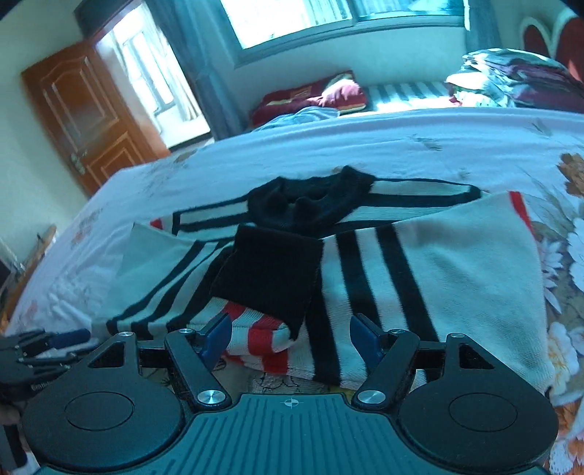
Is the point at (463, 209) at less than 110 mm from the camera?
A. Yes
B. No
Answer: B
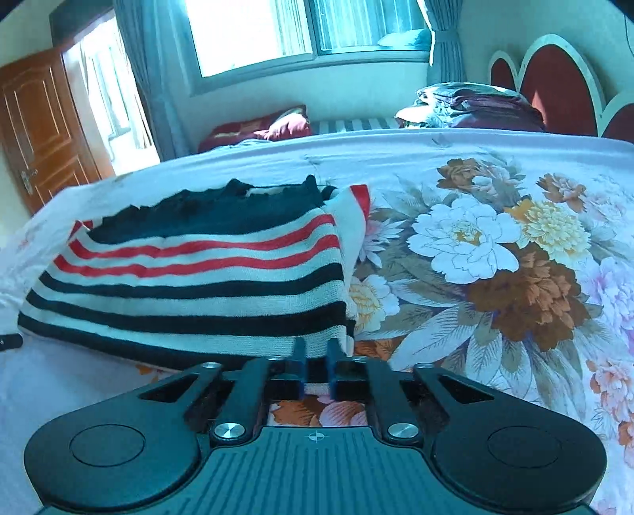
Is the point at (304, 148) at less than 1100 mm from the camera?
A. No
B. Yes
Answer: B
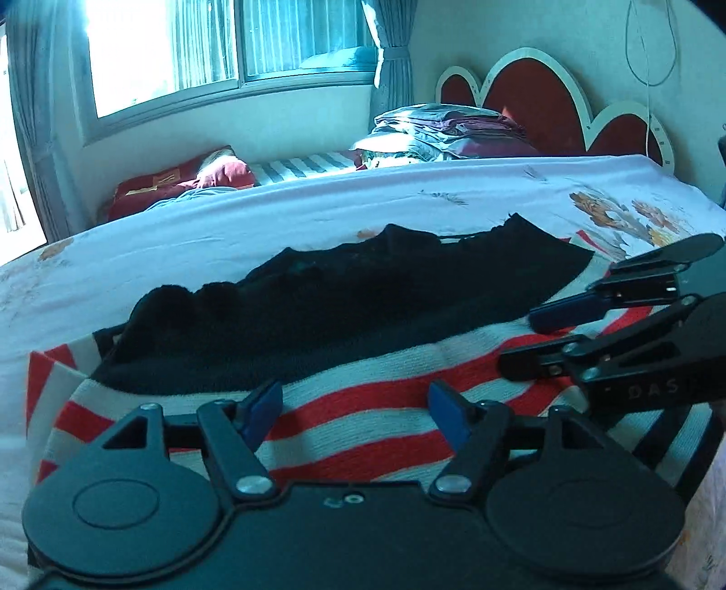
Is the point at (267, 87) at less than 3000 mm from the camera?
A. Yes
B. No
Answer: A
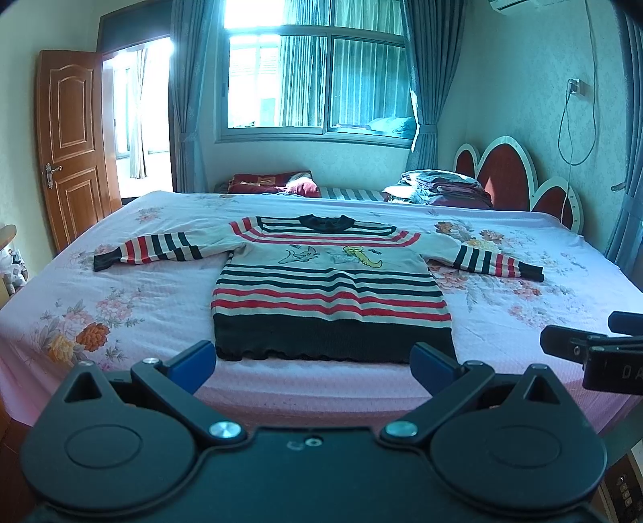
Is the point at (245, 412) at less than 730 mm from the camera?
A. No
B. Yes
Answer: B
